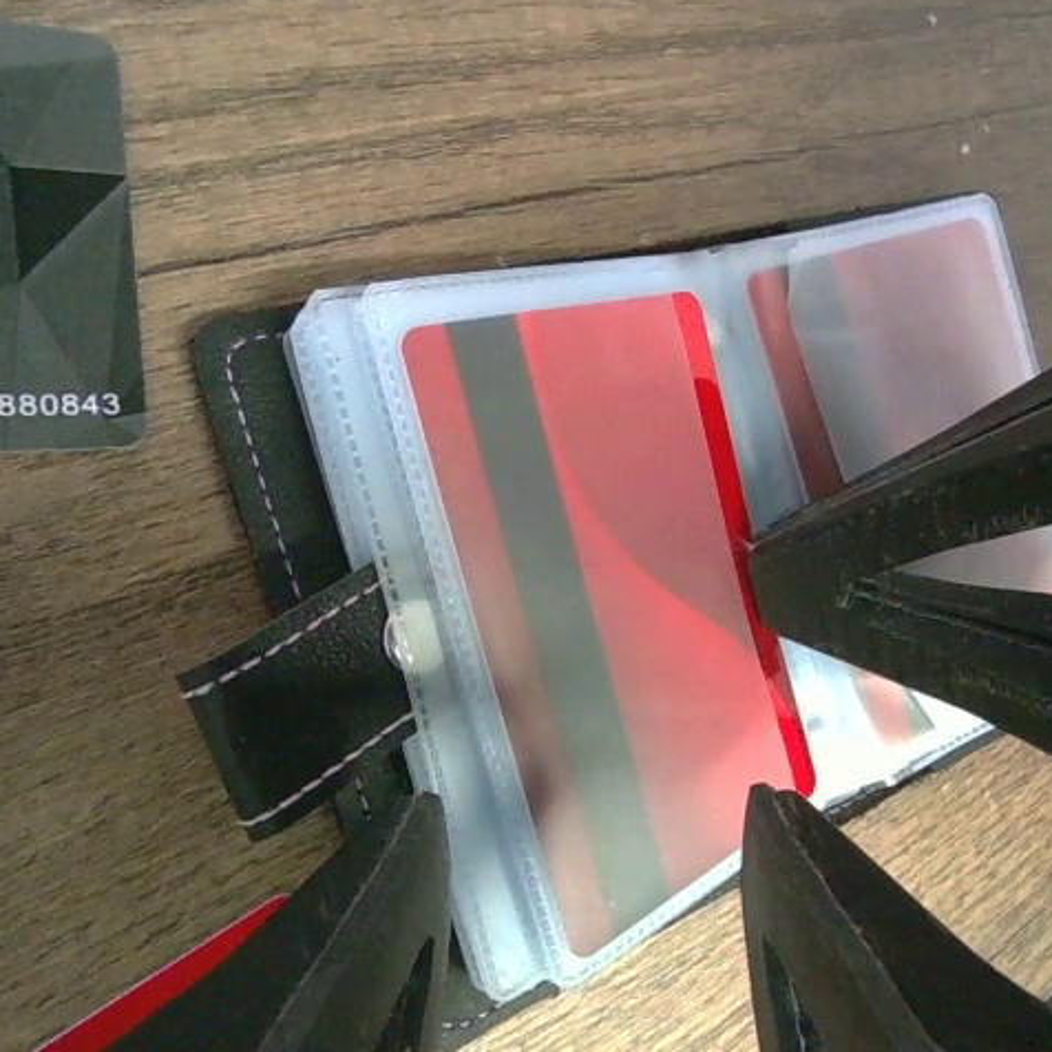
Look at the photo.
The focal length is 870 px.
Q1. Estimate the actual length of the red VIP card at (571, 421). Use cm. Just the number.
A1. 8

Q2. What's the distance from my viewpoint to the red VIP card at (571, 421)? Use cm. Just the number.
A2. 12

Q3. The thin black card at (5, 266) and the red VIP card at (571, 421): distance? Use cm. Just the number.
A3. 7

